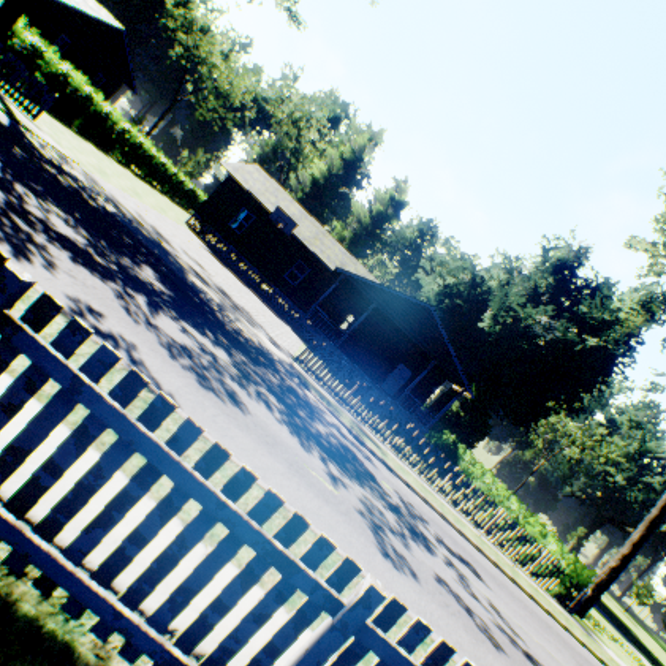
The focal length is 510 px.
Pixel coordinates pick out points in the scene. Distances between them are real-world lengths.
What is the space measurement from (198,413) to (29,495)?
14.2ft

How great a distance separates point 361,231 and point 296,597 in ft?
228

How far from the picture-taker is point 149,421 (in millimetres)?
2761

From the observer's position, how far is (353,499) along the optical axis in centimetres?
938

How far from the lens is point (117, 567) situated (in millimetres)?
2792

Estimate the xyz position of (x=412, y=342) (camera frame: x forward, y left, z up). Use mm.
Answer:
(31750, -5074, -623)

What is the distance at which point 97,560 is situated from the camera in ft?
10.6

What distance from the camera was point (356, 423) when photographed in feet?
57.5

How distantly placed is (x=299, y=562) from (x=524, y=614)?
12.5 m

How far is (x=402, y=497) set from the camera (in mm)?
13209

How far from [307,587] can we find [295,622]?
239mm

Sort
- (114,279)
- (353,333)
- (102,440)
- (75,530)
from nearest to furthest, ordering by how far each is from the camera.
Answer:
1. (75,530)
2. (102,440)
3. (114,279)
4. (353,333)

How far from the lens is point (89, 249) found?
997 centimetres

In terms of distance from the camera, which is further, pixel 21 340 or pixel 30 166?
pixel 30 166

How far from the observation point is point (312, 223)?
1508 inches

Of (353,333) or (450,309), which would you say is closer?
(353,333)

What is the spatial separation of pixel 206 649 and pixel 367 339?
31878 millimetres

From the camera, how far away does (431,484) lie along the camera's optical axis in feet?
62.2

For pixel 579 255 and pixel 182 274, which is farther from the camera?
pixel 579 255

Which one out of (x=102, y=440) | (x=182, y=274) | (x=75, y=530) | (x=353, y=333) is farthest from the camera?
(x=353, y=333)

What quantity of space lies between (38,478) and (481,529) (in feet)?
62.8

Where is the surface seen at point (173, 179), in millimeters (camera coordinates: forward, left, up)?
(45994, 13895, 13441)

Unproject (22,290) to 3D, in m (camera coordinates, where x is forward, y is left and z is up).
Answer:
(2.70, 1.57, 0.21)
